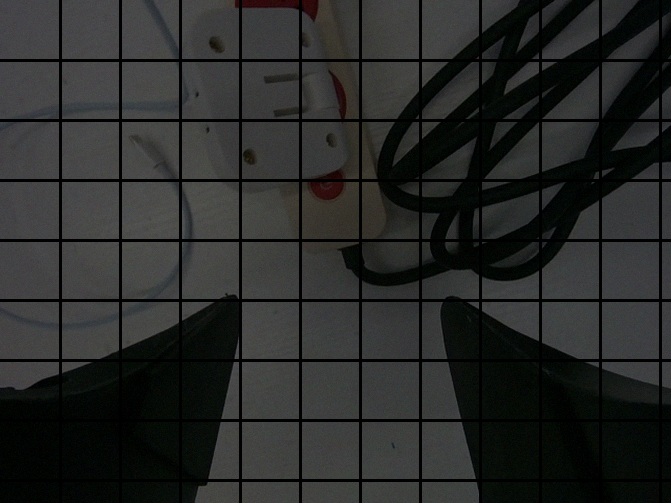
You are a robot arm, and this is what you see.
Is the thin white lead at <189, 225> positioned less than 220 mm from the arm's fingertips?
Yes
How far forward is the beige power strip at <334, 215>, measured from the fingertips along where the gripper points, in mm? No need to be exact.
About 55 mm
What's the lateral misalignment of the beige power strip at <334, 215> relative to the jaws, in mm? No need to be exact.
3 mm to the left
